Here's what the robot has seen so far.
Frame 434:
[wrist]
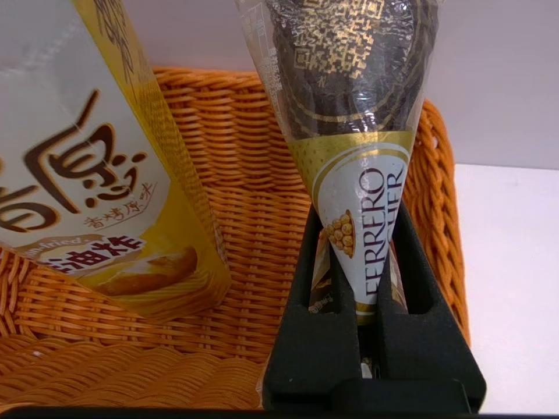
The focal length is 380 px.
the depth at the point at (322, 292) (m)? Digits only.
0.08
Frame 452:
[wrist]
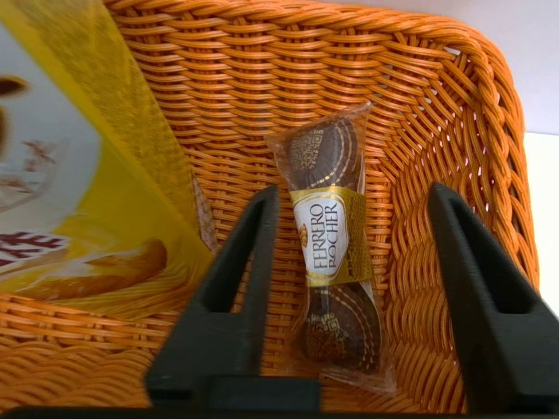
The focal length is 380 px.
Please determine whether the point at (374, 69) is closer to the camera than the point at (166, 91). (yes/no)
Yes.
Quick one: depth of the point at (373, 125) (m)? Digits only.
0.21
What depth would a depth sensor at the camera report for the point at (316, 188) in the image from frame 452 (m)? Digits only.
0.17
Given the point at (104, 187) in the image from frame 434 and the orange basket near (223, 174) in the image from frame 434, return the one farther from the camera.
orange basket near (223, 174) in the image from frame 434
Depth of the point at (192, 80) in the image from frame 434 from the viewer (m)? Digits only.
0.23
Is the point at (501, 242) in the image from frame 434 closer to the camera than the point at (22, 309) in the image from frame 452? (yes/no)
No.
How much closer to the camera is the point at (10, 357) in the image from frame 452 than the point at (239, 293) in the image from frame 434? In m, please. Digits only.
0.07
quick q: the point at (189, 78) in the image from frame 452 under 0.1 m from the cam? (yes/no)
No.
